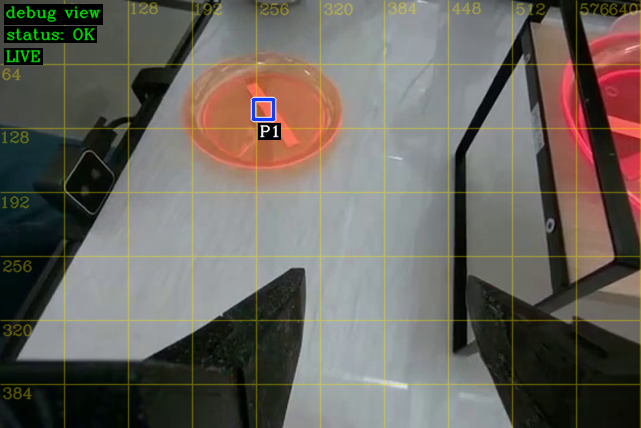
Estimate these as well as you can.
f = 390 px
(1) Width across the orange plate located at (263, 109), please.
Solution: 6.1 inches
